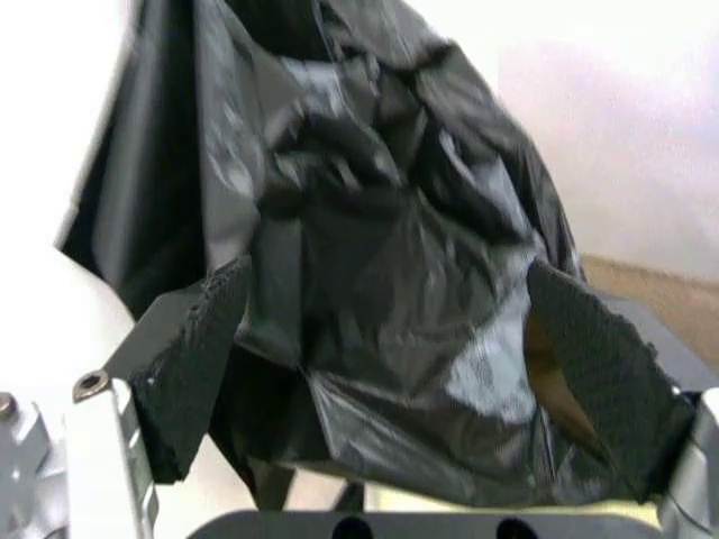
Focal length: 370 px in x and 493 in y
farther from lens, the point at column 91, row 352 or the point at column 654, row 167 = The point at column 654, row 167
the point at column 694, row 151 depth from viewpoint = 0.531m
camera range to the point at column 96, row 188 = 0.228m
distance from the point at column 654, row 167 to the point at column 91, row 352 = 0.747m
